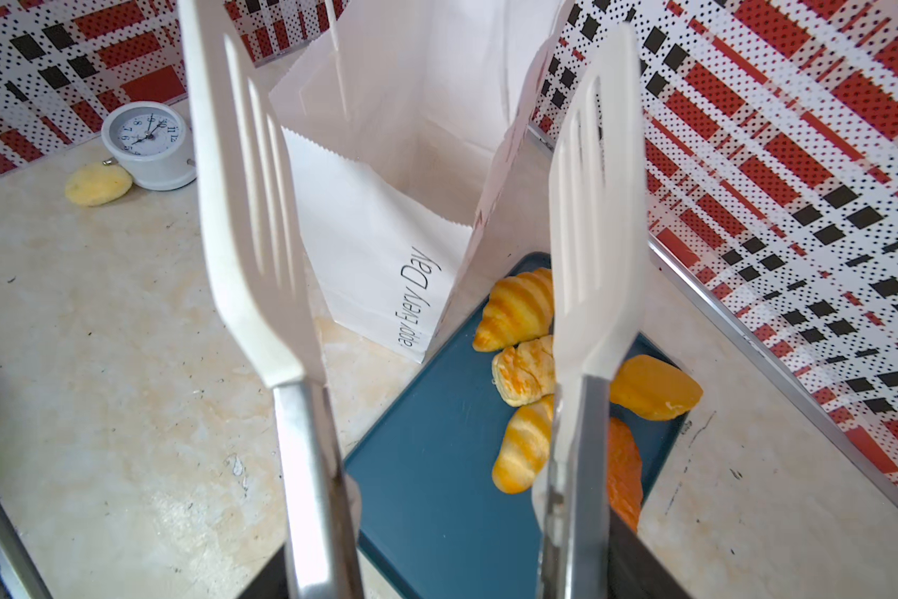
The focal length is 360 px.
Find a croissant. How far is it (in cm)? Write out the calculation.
Pixel: (516, 308)
Endpoints: (505, 278), (521, 342)
Size in pixels = √((521 - 505)² + (342 - 278)²) = 66 px
Actual size ≈ 7.2 cm
Depth = focal length × actual size / size in pixels = 360 × 7.2 / 66 = 39.3 cm
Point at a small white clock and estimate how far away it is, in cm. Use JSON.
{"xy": [149, 143], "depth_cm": 40.7}
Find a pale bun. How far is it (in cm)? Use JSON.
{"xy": [97, 186], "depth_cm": 39.4}
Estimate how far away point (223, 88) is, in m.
0.071
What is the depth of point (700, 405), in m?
0.458
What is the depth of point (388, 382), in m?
0.402
